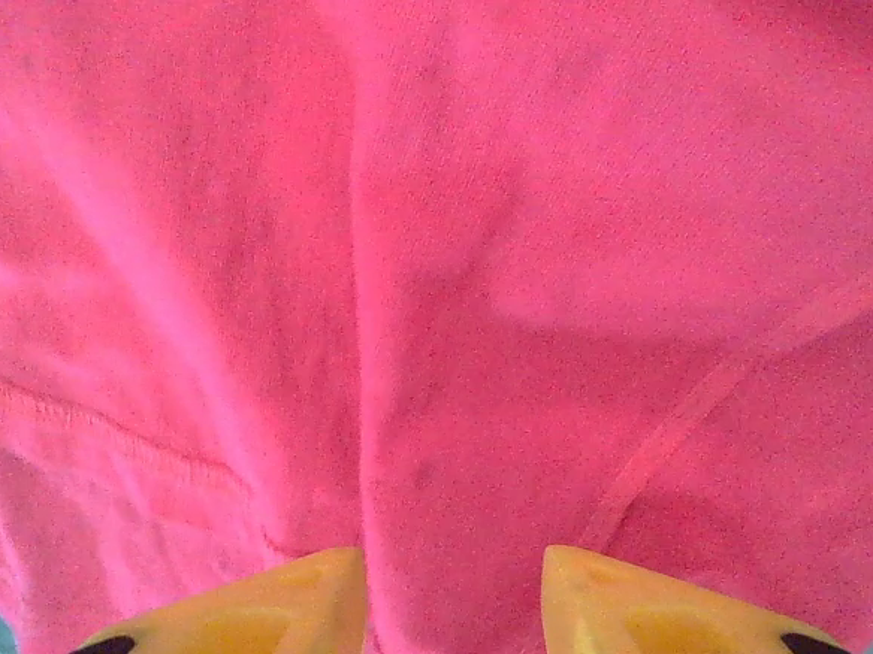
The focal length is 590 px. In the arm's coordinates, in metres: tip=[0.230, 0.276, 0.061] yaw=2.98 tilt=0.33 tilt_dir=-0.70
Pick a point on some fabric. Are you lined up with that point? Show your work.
Fabric: at (450, 287)
Spot straight below the gripper: (506, 459)
Error right in the picture ~ -0.012 m
Error up in the picture ~ 0.039 m
Picture right, in the arm's axes = (cos(yaw), sin(yaw)) = (cos(2.98), sin(2.98)) = (-0.987, 0.161)
Picture up, in the arm's axes = (-sin(yaw), cos(yaw)) = (-0.161, -0.987)
Move = error right * picture right + error up * picture up = -0.012 * (-0.987, 0.161) + 0.039 * (-0.161, -0.987) = (0.006, -0.040) m
Target = tip + move = (0.230, 0.276) + (0.006, -0.040) = (0.236, 0.236) m
Length of the move = sqrt(0.006**2 + (-0.040)**2) = 0.040 m
Lined up (within 0.02 m)? 0.040 >= 0.02, so no
